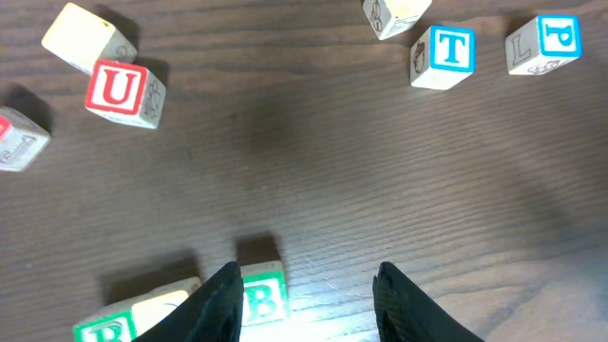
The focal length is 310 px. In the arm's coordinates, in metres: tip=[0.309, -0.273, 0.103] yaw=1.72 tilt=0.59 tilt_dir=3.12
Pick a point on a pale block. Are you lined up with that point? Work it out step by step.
Pale block: at (24, 137)
Going straight down, the gripper lands at: (284, 243)
Gap right in the image ~ -0.152 m
Gap up in the image ~ 0.062 m
Image right, in the arm's axes = (cos(yaw), sin(yaw)) = (cos(1.72), sin(1.72)) = (-0.149, 0.989)
Image up, in the arm's axes = (-sin(yaw), cos(yaw)) = (-0.989, -0.149)
Move = gap right * image right + gap up * image up = -0.152 * (-0.149, 0.989) + 0.062 * (-0.989, -0.149) = (-0.039, -0.160) m
Goal = tip + move = (0.309, -0.273) + (-0.039, -0.160) = (0.270, -0.433) m
Distance to move = sqrt((-0.039)**2 + (-0.160)**2) = 0.165 m
Lined up (within 0.02 m)? 0.165 >= 0.02, so no
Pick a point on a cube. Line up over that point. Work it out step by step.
Cube: at (442, 52)
Going straight down, the gripper lands at: (284, 243)
Gap right in the image ~ 0.096 m
Gap up in the image ~ 0.122 m
Image right, in the arm's axes = (cos(yaw), sin(yaw)) = (cos(1.72), sin(1.72)) = (-0.149, 0.989)
Image up, in the arm's axes = (-sin(yaw), cos(yaw)) = (-0.989, -0.149)
Move = gap right * image right + gap up * image up = 0.096 * (-0.149, 0.989) + 0.122 * (-0.989, -0.149) = (-0.135, 0.077) m
Goal = tip + move = (0.309, -0.273) + (-0.135, 0.077) = (0.174, -0.196) m
Distance to move = sqrt((-0.135)**2 + 0.077**2) = 0.155 m
Lined up before moving (within 0.02 m)? 0.155 >= 0.02, so no
